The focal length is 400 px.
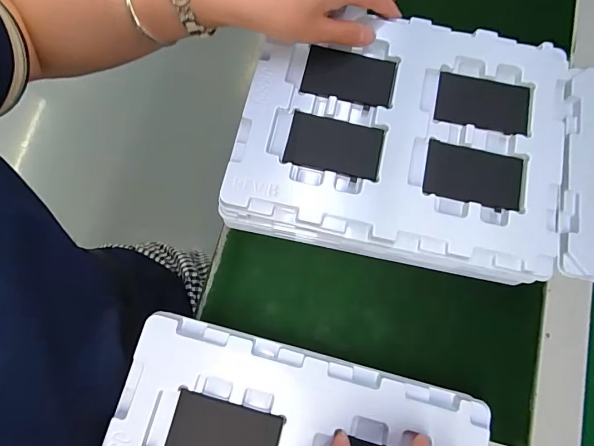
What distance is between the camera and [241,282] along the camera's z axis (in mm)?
364

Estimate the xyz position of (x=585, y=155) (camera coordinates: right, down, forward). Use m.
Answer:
(0.279, -0.066, 0.390)

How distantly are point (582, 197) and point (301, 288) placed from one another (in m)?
0.277

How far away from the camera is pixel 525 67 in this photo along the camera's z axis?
1.201 feet

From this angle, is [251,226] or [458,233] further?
[251,226]

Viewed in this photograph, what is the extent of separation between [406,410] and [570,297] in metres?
0.186

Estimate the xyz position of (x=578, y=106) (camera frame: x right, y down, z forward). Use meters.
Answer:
(0.280, -0.116, 0.401)

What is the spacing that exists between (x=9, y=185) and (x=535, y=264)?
37.8 cm

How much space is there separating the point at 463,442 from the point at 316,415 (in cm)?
11.1

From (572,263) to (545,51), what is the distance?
7.70 inches

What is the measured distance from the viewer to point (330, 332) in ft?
1.160

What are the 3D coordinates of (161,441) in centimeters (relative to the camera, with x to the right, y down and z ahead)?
(-10.3, 16.5, 30.3)

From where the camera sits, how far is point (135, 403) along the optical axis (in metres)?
0.303

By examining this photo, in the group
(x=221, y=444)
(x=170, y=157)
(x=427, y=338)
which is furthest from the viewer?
(x=170, y=157)

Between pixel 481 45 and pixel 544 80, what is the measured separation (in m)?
0.064

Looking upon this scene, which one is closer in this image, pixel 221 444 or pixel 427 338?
pixel 221 444

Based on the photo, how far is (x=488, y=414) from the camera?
309mm

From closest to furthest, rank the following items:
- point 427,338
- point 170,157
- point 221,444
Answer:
point 221,444 < point 427,338 < point 170,157

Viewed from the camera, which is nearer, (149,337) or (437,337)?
(149,337)

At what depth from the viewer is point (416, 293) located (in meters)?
0.364

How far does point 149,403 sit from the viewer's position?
0.304 metres

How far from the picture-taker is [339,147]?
348 mm

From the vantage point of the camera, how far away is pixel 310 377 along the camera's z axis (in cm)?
31.2
